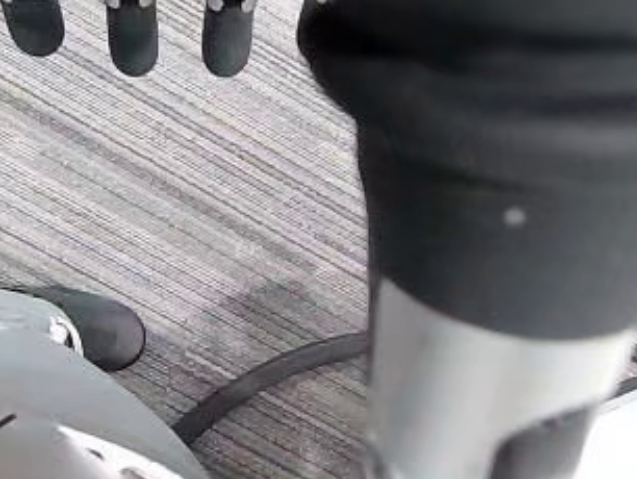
what is distance of pixel x=452, y=444 to the camera
1) 0.081 meters
2) 0.057 meters
3) 0.116 meters
Answer:
1
Estimate, in the real 3D scene, the distance from pixel x=288, y=371 to pixel x=294, y=330.
1) 0.044 meters
2) 0.073 meters
Answer:
1
Please determine whether pixel x=490, y=275 is closer to the camera than pixel x=15, y=159.
1) Yes
2) No
Answer:
1
Not the pixel distance, the real one: how far is pixel x=452, y=444 from pixel x=490, y=275?
1) 0.007 meters
2) 0.014 meters
3) 0.027 meters
4) 0.003 meters
Answer:
3
In this image, is pixel x=469, y=377 over 0.1 meters away from the camera?
1) Yes
2) No
Answer:
2
does pixel x=294, y=330 exceed 0.3 meters in distance from the camera
1) No
2) Yes
Answer:
2
What is the depth value of pixel x=288, y=371?
1) 3.202 meters
2) 0.678 meters
3) 6.959 meters
4) 1.474 meters
Answer:
2
